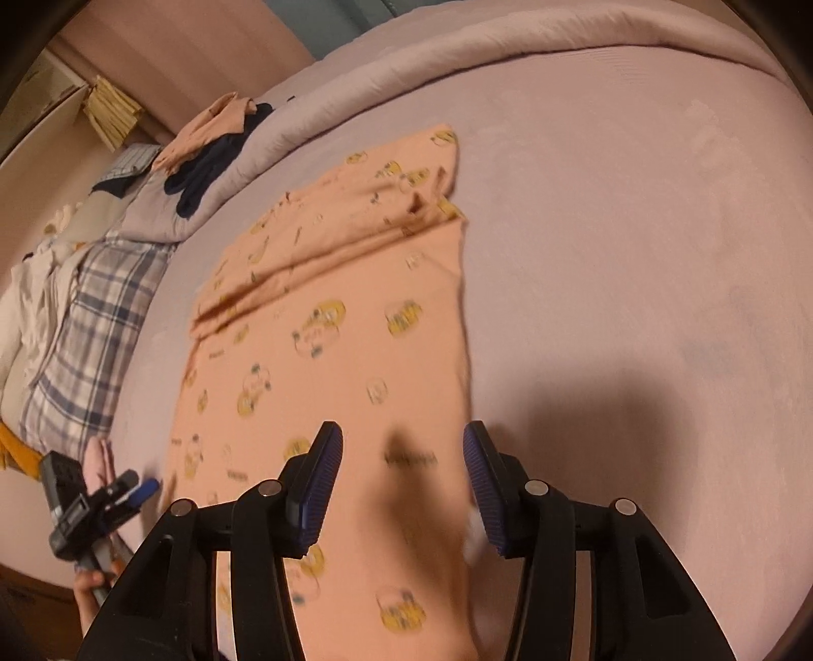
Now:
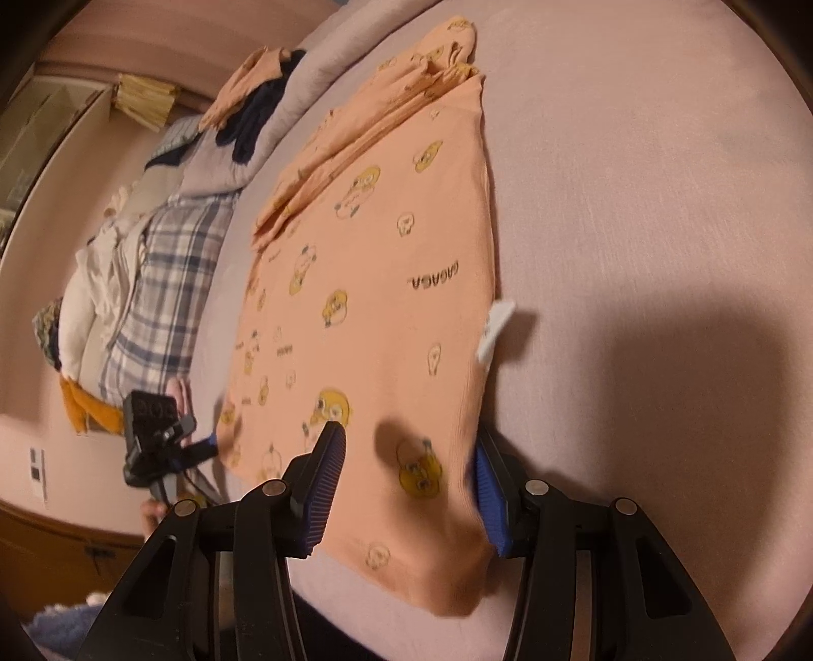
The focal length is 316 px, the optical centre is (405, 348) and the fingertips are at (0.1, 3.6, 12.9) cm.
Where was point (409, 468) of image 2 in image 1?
[390, 611]
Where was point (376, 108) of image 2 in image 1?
[347, 231]
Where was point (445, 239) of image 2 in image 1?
[422, 426]
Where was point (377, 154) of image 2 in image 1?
[341, 285]
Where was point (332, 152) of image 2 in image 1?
[291, 263]
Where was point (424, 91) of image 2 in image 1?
[402, 227]
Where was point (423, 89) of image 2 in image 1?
[401, 225]
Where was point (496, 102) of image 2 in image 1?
[478, 265]
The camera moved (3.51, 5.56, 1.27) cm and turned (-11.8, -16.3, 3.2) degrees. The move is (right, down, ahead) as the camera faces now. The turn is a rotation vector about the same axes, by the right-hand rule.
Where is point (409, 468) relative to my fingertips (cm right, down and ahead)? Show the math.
In image 1: (390, 611)
Lens distortion: large, but it has little effect on this depth
Corrected for the turn = (390, 611) rotated by (11.8, 16.3, -3.2) degrees = (489, 520)
Shift in x = 489 - 409 = 80 px
Pixels from centre = 489 - 405 = 84 px
Depth = (focal length * move right - pixels from centre * move ahead) / shift = (316 * 3.51 - 84 * 1.27) / 80 = (1109.16 - 106.68) / 80 = 1002.48 / 80 = 12.5 cm
Right of the camera ~ 0.2 cm
Down from the camera ~ 5.0 cm
From the fingertips = (right, down, depth) - fingertips = (0.2, 5.0, 12.5) - (0.1, 3.6, 12.9) = (0.1, 1.4, -0.4) cm
Would the fingertips close on that exact spot? maybe
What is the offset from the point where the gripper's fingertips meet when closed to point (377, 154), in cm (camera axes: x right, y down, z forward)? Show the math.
In image 1: (341, 285)
Lens distortion: too large to triangulate
Depth ~ 20.9 cm
Right of the camera ~ -2.2 cm
Down from the camera ~ -14.9 cm
From the fingertips = (right, down, depth) - fingertips = (-2.2, -14.9, 20.9) - (0.1, 3.6, 12.9) = (-2.3, -18.5, 8.0) cm
Would the fingertips close on that exact spot? no
